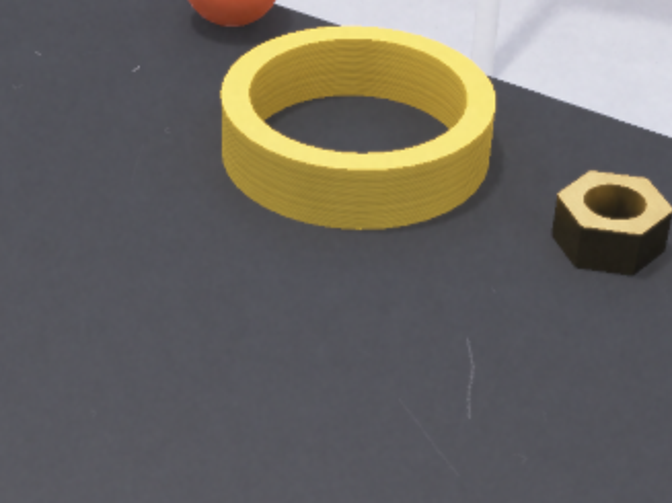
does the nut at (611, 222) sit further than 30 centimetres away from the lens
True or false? true
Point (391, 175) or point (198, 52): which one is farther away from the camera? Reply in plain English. It's point (198, 52).
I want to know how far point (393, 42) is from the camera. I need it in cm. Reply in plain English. Roughly 60.6 centimetres.
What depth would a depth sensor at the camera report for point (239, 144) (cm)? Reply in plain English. That's 55.9 centimetres.
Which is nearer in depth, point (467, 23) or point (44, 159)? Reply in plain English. Going with point (44, 159).
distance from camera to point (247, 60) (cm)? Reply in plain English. The camera is 59.2 centimetres from point (247, 60).
